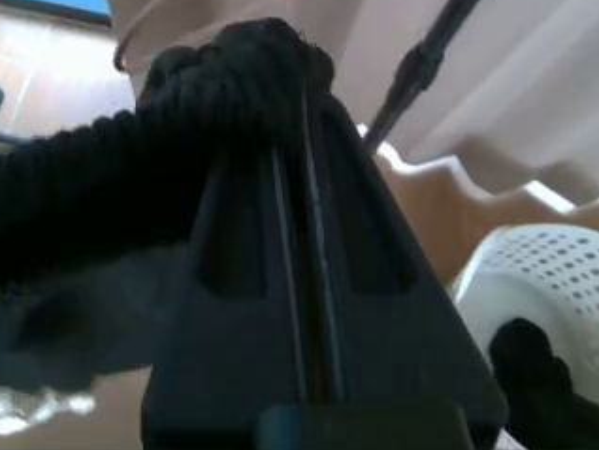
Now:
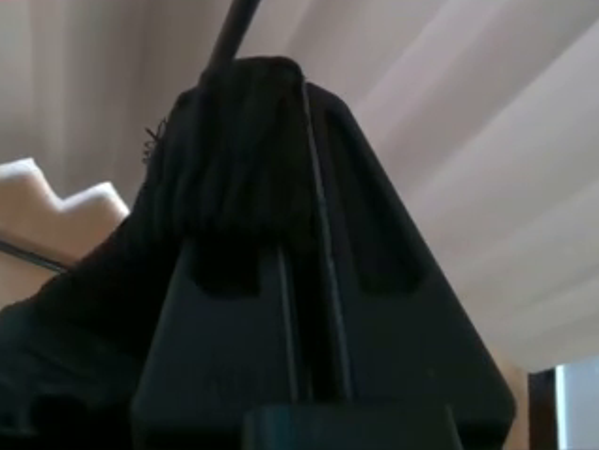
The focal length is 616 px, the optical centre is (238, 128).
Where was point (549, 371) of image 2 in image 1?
out of view
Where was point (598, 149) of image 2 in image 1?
out of view
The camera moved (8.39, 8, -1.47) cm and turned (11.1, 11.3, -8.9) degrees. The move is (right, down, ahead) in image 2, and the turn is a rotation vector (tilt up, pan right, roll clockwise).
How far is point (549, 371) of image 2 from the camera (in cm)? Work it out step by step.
In image 1: out of view, so can't triangulate
Estimated depth ≈ 141.9 cm
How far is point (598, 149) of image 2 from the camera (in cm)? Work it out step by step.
In image 1: out of view, so can't triangulate
Estimated depth ≈ 79.3 cm
